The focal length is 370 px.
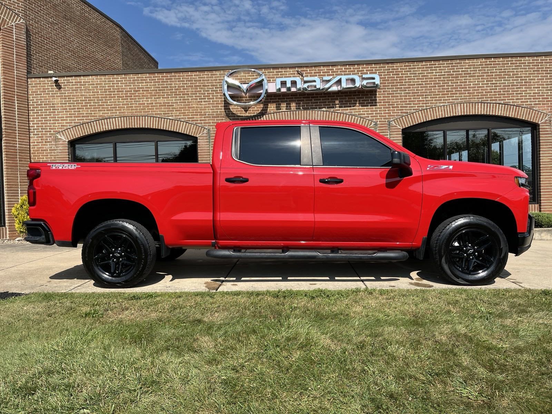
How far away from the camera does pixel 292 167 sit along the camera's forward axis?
4.57 meters

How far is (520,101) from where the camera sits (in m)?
10.0

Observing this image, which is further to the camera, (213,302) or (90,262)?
(90,262)

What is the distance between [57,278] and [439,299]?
200 inches

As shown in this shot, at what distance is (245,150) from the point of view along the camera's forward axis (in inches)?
185

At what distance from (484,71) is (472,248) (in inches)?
300

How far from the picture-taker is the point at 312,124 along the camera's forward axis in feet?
15.5

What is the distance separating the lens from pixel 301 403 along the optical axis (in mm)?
2129

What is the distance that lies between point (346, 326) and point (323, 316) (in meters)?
0.32

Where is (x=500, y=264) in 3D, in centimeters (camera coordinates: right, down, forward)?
(278, 71, 458)

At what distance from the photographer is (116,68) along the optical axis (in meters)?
15.9

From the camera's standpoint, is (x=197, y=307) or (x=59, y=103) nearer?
(x=197, y=307)

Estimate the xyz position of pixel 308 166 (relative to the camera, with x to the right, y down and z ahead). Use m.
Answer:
(0.40, -0.50, 4.57)

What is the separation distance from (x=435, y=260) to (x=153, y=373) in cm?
356

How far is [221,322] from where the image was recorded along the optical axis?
11.1 feet

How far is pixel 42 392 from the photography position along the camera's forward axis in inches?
88.7

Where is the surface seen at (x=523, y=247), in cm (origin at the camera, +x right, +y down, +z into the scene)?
(308, 50, 459)

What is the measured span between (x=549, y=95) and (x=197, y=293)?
10908mm

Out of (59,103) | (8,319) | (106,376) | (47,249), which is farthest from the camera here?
(59,103)

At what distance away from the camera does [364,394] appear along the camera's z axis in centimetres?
220

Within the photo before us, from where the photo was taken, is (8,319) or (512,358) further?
(8,319)

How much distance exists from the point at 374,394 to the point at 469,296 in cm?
241

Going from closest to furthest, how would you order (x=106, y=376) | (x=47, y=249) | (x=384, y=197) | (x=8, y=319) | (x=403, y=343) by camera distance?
(x=106, y=376) < (x=403, y=343) < (x=8, y=319) < (x=384, y=197) < (x=47, y=249)
